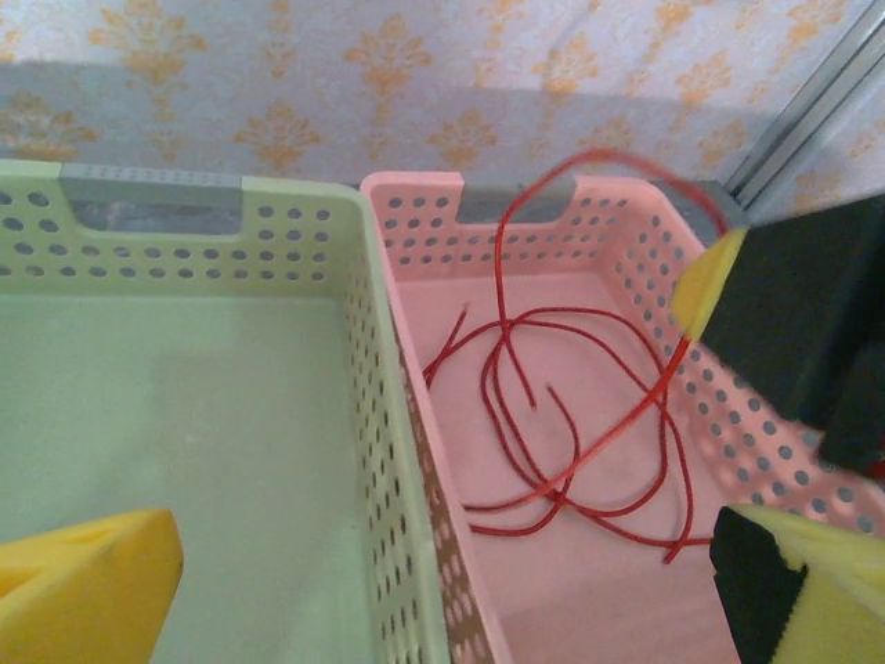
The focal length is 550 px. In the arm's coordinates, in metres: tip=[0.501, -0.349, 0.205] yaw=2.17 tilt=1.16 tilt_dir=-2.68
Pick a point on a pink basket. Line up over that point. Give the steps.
Pink basket: pixel (567, 594)
Spot straight below the gripper: below the picture
Offset right in the picture: about 0.115 m
Offset up in the picture: about 0.039 m
Picture right, in the arm's axes = (cos(yaw), sin(yaw)) = (cos(2.17), sin(2.17)) = (-0.564, 0.826)
Picture up, in the arm's axes = (-sin(yaw), cos(yaw)) = (-0.826, -0.564)
Move = offset right * picture right + offset up * picture up = 0.115 * (-0.564, 0.826) + 0.039 * (-0.826, -0.564) = (-0.097, 0.073) m
Goal = tip + move = (0.501, -0.349) + (-0.097, 0.073) = (0.404, -0.276) m
Length of the move = sqrt((-0.097)^2 + 0.073^2) = 0.121 m
Lined up to begin with (within 0.02 m)? 0.121 >= 0.02, so no
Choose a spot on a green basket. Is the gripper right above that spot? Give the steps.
Green basket: pixel (203, 376)
Spot straight below the gripper: below the picture
Offset right in the picture: about -0.084 m
Offset up in the picture: about 0.135 m
Picture right, in the arm's axes = (cos(yaw), sin(yaw)) = (cos(2.17), sin(2.17)) = (-0.564, 0.826)
Picture up, in the arm's axes = (-sin(yaw), cos(yaw)) = (-0.826, -0.564)
Move = offset right * picture right + offset up * picture up = -0.084 * (-0.564, 0.826) + 0.135 * (-0.826, -0.564) = (-0.064, -0.146) m
Goal = tip + move = (0.501, -0.349) + (-0.064, -0.146) = (0.437, -0.495) m
Length of the move = sqrt((-0.064)^2 + (-0.146)^2) = 0.159 m
Lined up (within 0.02 m)? 0.159 >= 0.02, so no
